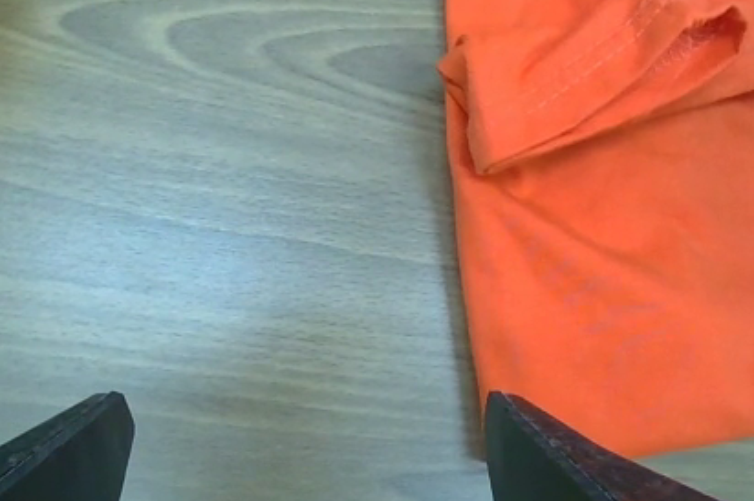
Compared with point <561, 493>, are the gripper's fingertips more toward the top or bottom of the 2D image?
top
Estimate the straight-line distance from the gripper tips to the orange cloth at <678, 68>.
around 16.7 centimeters
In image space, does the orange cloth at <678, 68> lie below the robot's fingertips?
no
